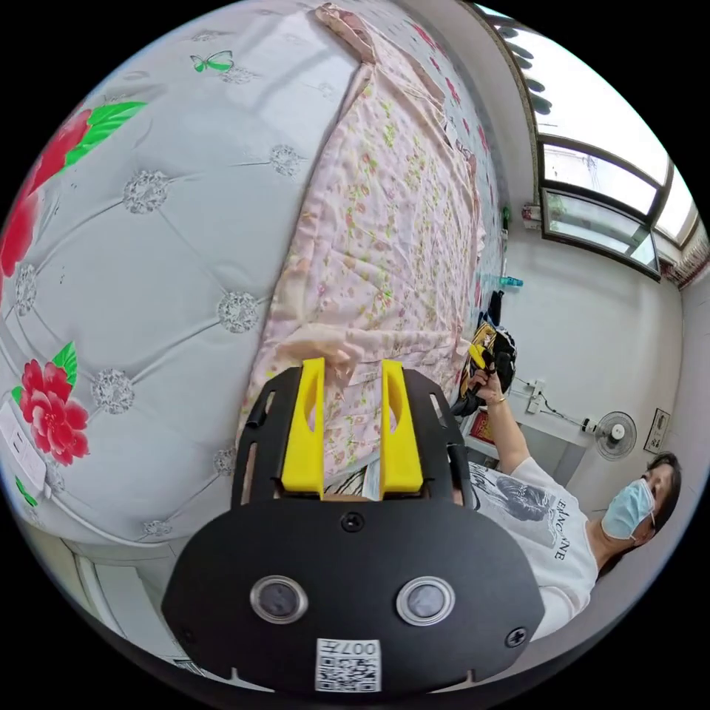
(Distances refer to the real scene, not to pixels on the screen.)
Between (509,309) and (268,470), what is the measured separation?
2.24 m

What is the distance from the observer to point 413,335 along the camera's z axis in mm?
362

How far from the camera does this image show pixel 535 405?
1489 mm

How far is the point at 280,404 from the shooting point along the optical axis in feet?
0.28

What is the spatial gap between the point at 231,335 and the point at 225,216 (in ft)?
0.30

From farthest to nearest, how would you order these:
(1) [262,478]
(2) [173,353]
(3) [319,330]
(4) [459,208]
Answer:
(4) [459,208] → (3) [319,330] → (2) [173,353] → (1) [262,478]

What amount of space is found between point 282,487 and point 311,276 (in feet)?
0.54

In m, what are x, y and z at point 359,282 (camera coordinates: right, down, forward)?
(0.001, -0.090, 0.229)

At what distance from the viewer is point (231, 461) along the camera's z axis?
0.16 meters

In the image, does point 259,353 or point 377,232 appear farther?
point 377,232

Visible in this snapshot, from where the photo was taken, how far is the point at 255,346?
0.533ft

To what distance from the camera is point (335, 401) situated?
253mm

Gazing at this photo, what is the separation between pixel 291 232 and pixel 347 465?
313mm

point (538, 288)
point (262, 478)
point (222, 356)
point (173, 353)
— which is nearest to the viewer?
point (262, 478)

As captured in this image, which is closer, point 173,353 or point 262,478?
point 262,478

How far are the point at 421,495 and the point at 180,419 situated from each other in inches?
6.72

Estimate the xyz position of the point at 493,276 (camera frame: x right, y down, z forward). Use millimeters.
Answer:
(980, -609, 1239)

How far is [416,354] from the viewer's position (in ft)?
1.31

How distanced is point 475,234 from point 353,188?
1.974ft

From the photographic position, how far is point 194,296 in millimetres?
114

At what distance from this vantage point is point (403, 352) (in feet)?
1.16

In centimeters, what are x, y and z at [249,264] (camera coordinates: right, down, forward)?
(-8.4, -7.5, 13.8)
